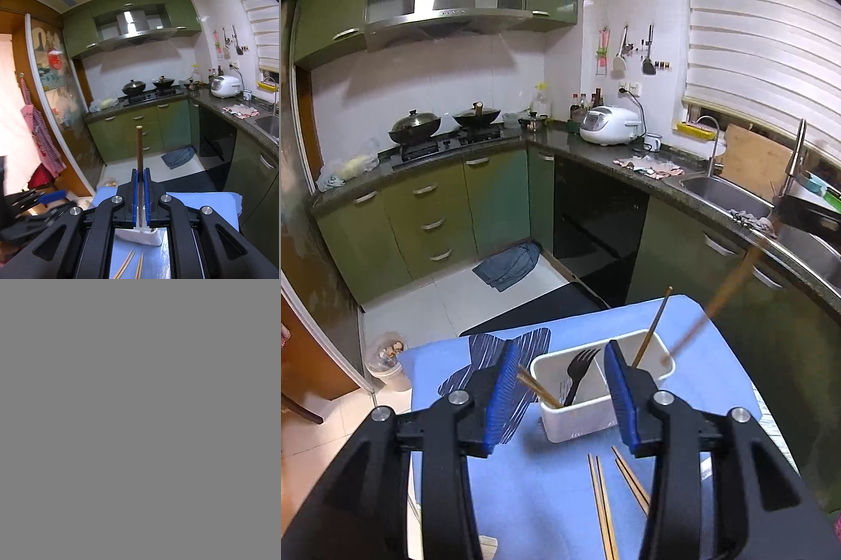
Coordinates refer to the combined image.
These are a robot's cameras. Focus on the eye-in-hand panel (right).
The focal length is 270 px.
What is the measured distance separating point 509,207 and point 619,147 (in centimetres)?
77.7

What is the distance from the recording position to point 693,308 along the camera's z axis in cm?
52.7

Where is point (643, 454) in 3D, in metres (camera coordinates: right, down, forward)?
(0.025, 0.052, 0.064)

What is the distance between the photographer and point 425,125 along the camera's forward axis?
44.48 inches

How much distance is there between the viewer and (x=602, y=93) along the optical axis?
142.3cm

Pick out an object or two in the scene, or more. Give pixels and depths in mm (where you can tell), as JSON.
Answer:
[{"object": "small bin", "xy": [389, 357], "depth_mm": 983}, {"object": "upright chopstick", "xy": [650, 333], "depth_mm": 283}, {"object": "black fork", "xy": [578, 370], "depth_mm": 290}, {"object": "blue mat", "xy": [529, 495], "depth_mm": 264}, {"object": "white two-compartment holder", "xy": [563, 420], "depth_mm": 240}, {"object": "striped cloth", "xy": [494, 349]}]

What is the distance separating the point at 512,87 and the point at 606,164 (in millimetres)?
1271

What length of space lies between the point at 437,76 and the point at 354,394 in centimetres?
198.8

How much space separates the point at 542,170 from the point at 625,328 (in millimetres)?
1177

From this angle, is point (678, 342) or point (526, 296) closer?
point (678, 342)

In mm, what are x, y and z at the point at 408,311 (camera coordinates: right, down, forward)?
(-925, 190, 1414)

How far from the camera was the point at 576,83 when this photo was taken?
144.9cm

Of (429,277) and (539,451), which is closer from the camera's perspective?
(539,451)

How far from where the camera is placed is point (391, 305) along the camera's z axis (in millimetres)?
1440

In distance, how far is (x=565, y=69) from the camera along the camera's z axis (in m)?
1.456

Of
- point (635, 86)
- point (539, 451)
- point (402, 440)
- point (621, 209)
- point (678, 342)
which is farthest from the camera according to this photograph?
point (635, 86)

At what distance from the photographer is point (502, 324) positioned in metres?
1.388

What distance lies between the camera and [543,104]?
1.731m
